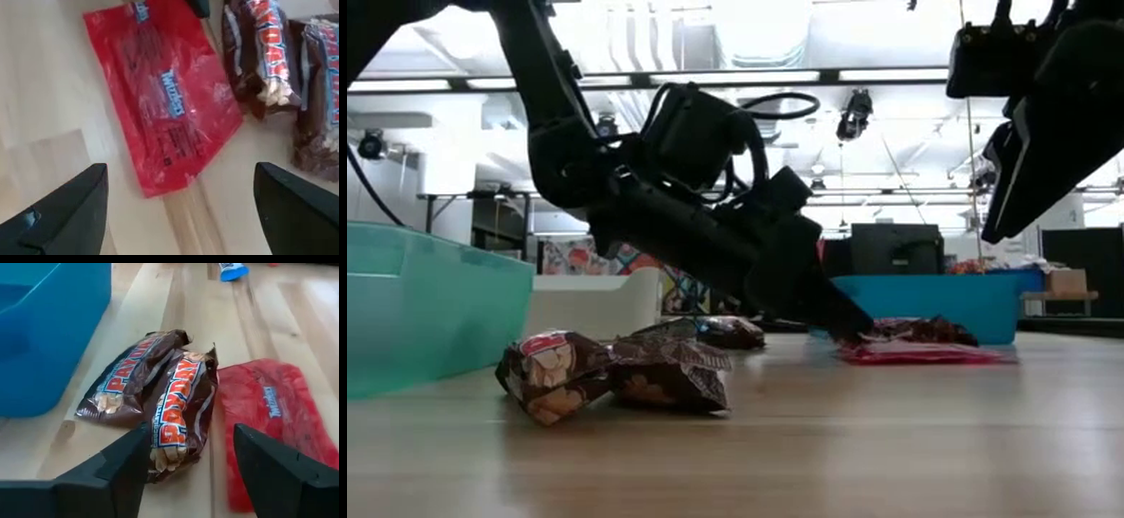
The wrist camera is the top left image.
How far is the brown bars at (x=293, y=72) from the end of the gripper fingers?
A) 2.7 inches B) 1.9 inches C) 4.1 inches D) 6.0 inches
C)
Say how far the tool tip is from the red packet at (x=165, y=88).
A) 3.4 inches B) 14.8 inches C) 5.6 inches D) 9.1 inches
A)
